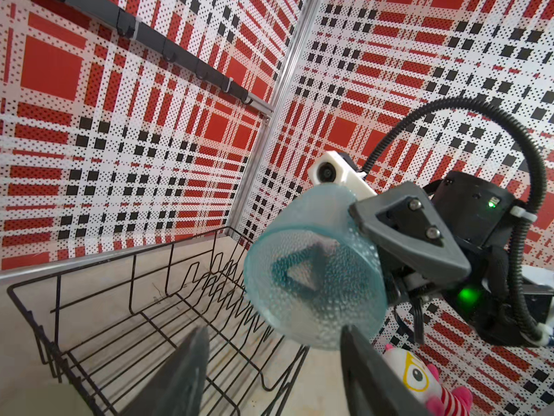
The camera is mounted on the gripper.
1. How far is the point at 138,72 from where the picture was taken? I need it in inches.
18.0 inches.
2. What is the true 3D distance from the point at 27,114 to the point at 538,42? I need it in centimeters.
99.3 centimeters.
